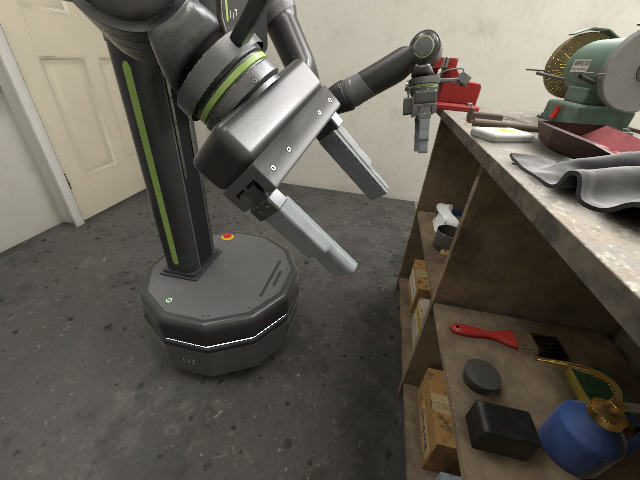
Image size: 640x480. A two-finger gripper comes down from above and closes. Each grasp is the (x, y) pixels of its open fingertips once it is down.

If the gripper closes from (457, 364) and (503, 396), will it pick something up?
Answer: Yes

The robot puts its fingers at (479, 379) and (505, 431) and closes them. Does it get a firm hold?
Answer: No

